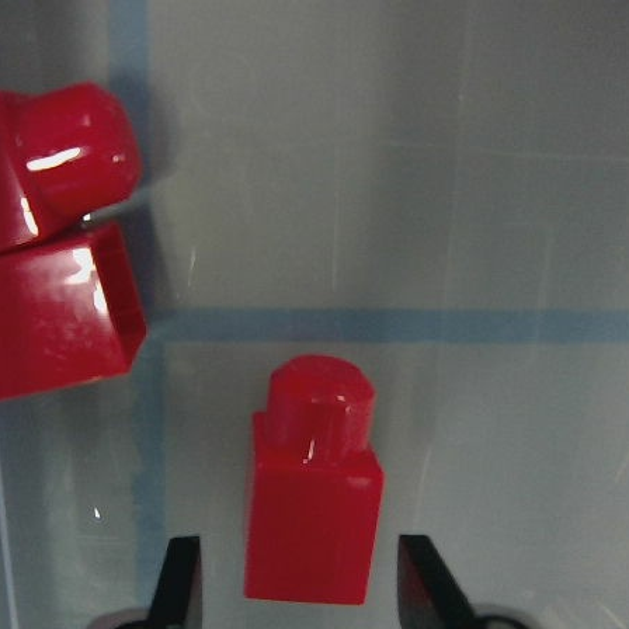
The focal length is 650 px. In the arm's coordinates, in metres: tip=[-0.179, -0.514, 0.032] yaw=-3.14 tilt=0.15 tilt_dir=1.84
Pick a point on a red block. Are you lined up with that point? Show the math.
Red block: pixel (312, 485)
Where the gripper would land: (298, 573)
Error right in the picture ≈ 0.002 m
Error up in the picture ≈ 0.027 m
Picture right, in the arm's axes = (cos(yaw), sin(yaw)) = (cos(-3.14), sin(-3.14)) = (-1.000, -0.002)
Picture up, in the arm's axes = (-sin(yaw), cos(yaw)) = (0.002, -1.000)
Move = error right × picture right + error up × picture up = 0.002 × (-1.000, -0.002) + 0.027 × (0.002, -1.000) = (-0.002, -0.027) m
Goal = tip + move = (-0.179, -0.514) + (-0.002, -0.027) = (-0.181, -0.541) m
Distance to move = √((-0.002)² + (-0.027)²) = 0.027 m
Lined up (within 0.02 m)? 0.027 ≥ 0.02, so no
